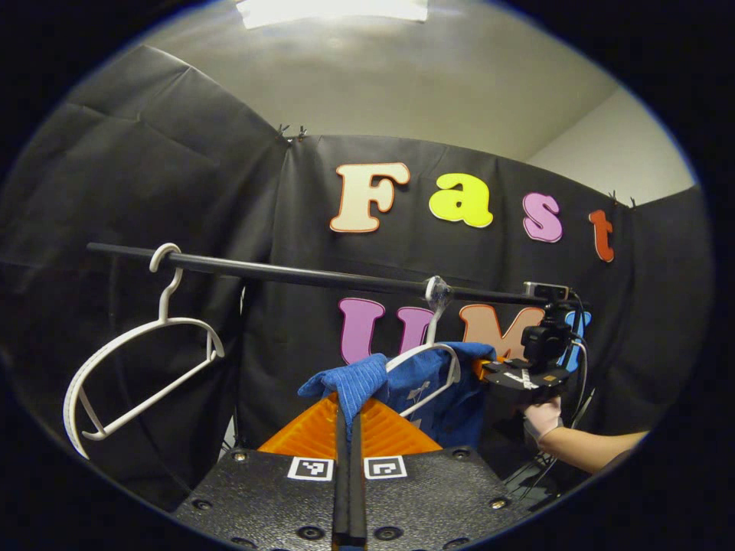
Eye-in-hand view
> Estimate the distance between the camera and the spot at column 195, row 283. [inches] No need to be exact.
23
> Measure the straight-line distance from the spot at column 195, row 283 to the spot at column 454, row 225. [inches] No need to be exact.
33
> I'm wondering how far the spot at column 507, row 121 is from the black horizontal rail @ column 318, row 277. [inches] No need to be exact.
87
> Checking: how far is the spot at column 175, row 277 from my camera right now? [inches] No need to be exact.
8
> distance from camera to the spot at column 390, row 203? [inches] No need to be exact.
32
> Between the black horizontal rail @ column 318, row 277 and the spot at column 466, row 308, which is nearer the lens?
black horizontal rail @ column 318, row 277
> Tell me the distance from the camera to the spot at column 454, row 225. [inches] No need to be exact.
30
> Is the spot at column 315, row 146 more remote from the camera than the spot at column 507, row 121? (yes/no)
no
